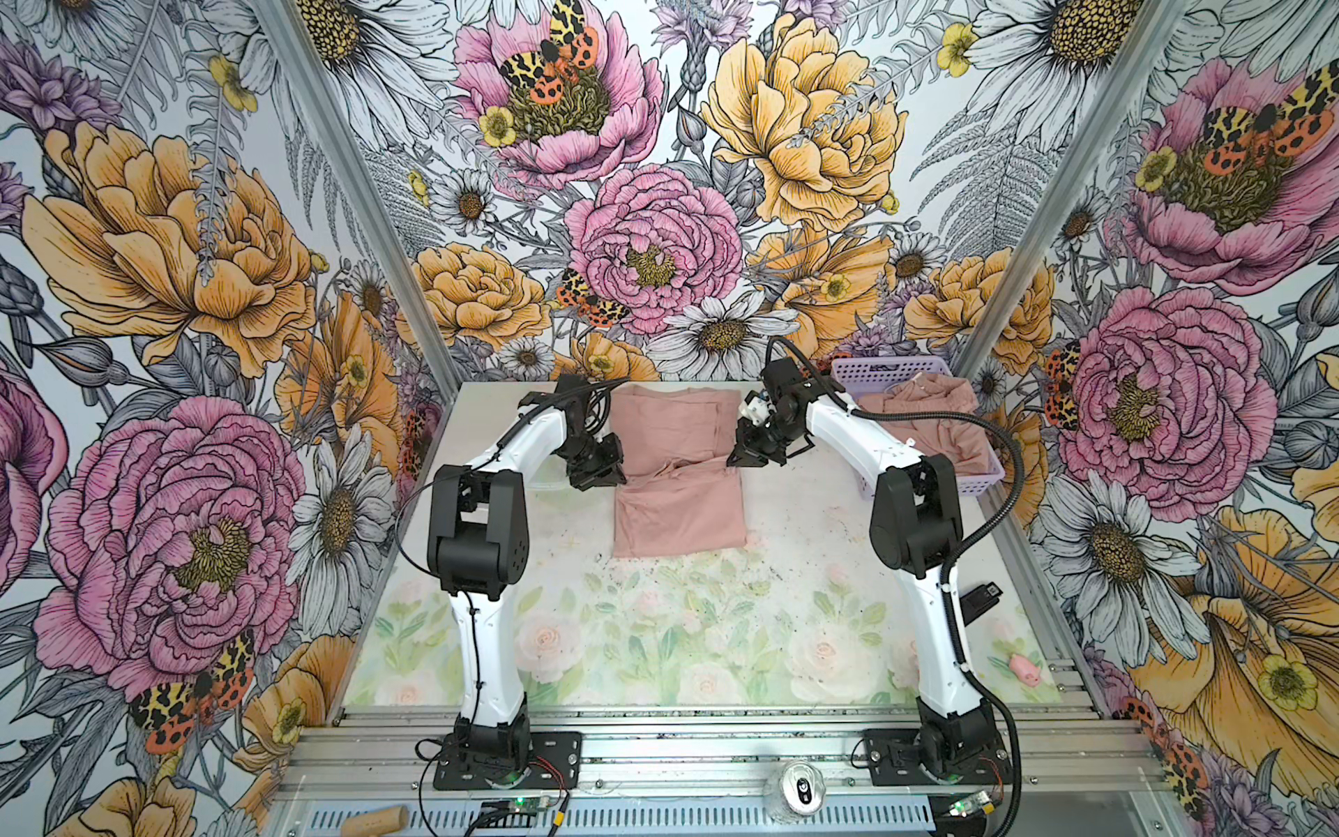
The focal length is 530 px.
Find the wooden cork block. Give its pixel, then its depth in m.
(398, 815), 0.694 m
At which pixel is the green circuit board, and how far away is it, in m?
(524, 805), 0.719 m
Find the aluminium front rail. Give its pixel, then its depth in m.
(728, 759), 0.771 m
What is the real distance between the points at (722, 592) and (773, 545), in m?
0.133
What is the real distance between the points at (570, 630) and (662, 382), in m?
0.615
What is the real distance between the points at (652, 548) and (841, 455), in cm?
40.2
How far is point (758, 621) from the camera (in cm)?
89.0
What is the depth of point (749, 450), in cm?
90.6
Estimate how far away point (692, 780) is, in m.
0.744
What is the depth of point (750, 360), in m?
1.231
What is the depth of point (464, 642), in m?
0.607
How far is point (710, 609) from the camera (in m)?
0.901
